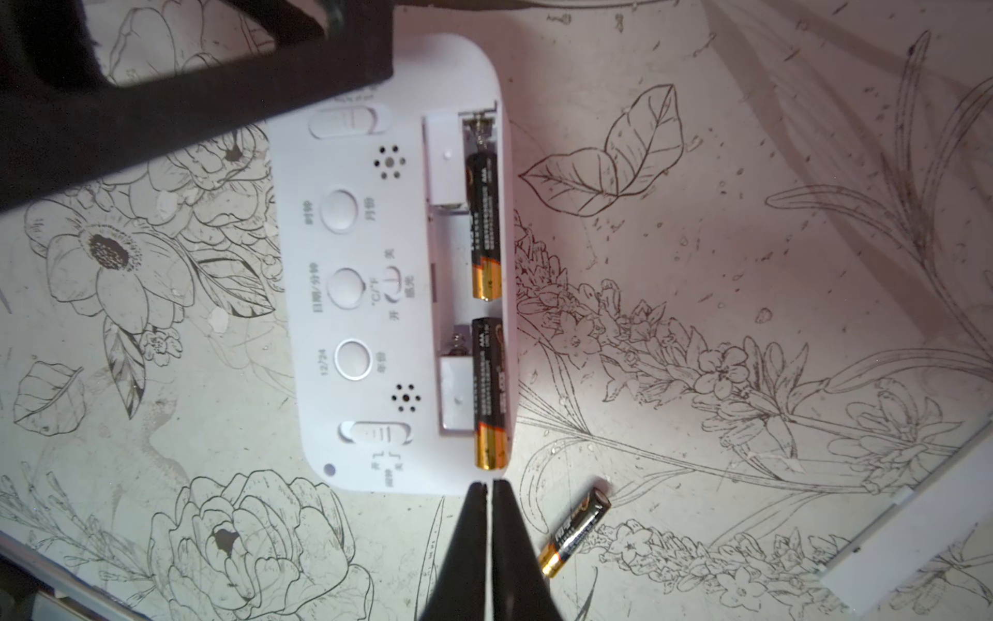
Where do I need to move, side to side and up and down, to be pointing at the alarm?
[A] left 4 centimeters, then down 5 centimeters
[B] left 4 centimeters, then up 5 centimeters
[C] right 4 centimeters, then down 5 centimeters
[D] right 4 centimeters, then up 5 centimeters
[B] left 4 centimeters, then up 5 centimeters
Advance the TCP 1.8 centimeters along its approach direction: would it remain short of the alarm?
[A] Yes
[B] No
[A] Yes
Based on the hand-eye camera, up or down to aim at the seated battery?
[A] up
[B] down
[A] up
